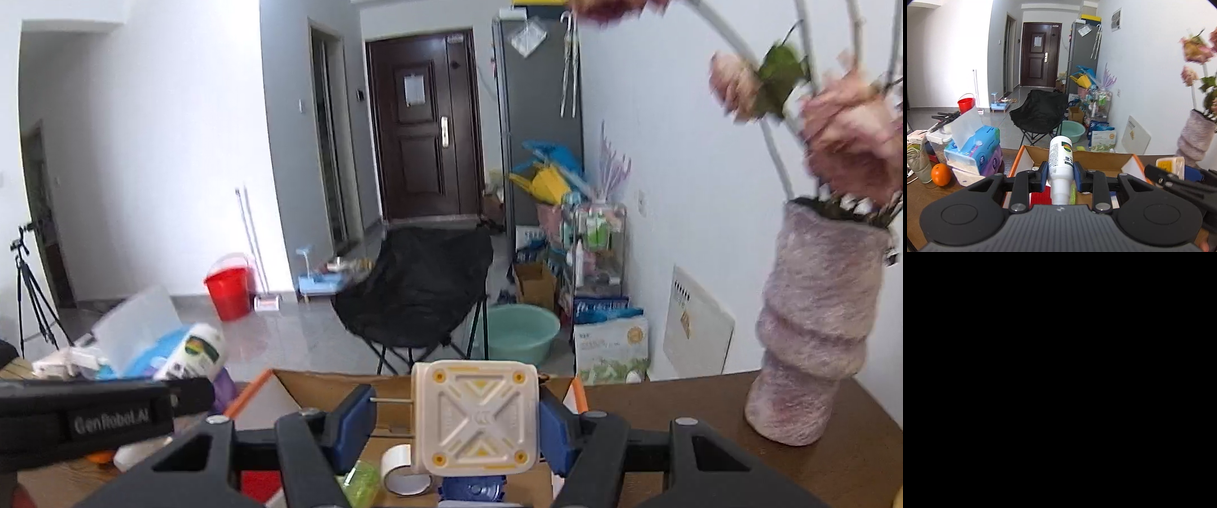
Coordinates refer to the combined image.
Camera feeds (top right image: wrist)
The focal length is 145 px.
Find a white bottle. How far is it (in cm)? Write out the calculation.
Position in the image: (1061, 164)
Opposite edges: (1048, 170), (1073, 170)
Size in pixels = 1073 − 1048 = 25 px
Actual size ≈ 2.2 cm
Distance from the camera = focal length × actual size / size in pixels = 145 × 2.2 / 25 = 12.8 cm
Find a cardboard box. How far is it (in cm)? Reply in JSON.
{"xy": [1102, 157], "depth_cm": 40.7}
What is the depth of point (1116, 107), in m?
1.717
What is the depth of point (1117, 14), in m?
1.451
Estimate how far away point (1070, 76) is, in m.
2.579
